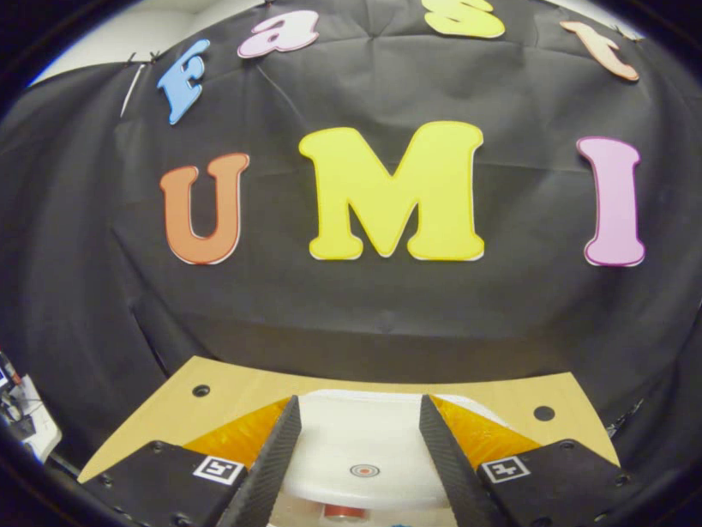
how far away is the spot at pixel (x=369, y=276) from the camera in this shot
0.562 metres

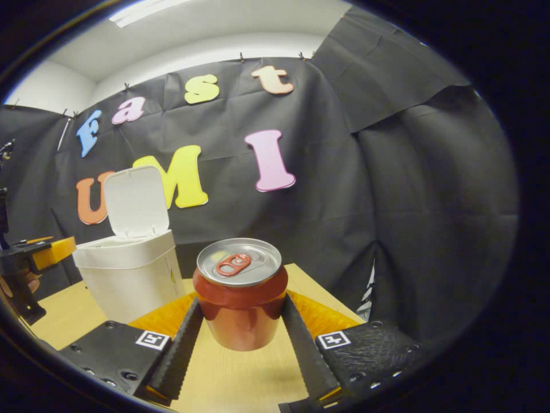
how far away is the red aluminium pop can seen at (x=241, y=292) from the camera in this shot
0.092 metres

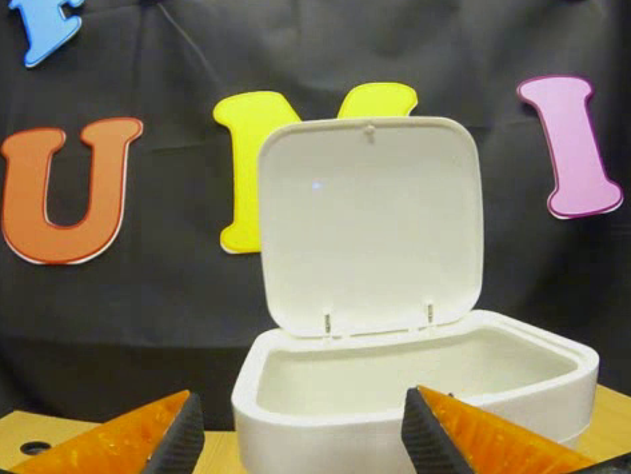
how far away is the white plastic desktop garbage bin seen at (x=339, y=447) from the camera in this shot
0.153 metres

